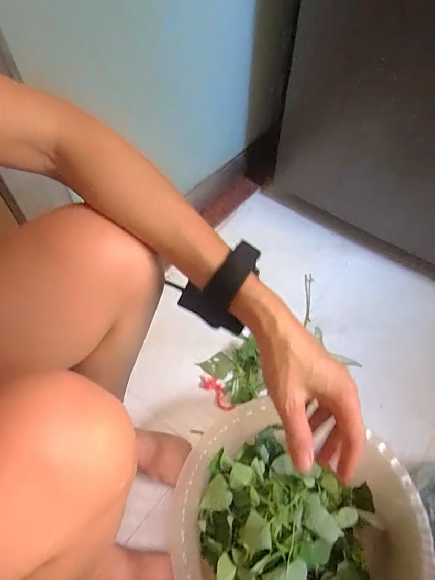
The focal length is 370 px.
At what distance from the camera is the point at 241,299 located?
0.30 metres

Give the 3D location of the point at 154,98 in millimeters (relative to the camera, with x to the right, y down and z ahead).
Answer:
(-161, -489, 941)

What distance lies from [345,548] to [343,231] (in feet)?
2.03

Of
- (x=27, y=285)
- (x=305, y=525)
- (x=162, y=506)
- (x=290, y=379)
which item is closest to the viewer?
(x=290, y=379)

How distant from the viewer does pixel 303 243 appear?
3.020 ft

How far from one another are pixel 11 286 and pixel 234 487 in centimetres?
41.9

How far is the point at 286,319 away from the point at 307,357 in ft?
0.11

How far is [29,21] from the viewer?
2.776 feet

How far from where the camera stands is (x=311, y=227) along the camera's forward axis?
2.988 feet

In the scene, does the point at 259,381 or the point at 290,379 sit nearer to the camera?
the point at 290,379

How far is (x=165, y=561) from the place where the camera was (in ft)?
1.72

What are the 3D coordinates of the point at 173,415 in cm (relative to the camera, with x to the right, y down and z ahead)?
(-7.8, 22.2, 66.0)

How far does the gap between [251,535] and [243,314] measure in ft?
1.19

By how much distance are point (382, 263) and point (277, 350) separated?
0.67m

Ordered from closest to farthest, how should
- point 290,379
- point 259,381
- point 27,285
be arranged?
point 290,379, point 27,285, point 259,381

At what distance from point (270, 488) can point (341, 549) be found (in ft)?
0.41

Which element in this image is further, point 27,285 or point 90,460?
point 27,285

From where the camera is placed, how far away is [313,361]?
29.8 cm

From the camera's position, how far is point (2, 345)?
0.33 meters

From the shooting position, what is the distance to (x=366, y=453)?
0.55 meters

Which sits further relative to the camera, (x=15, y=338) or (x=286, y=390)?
(x=15, y=338)

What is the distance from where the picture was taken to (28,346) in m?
0.33

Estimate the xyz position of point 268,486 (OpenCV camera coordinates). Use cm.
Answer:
(7.5, 28.8, 54.5)
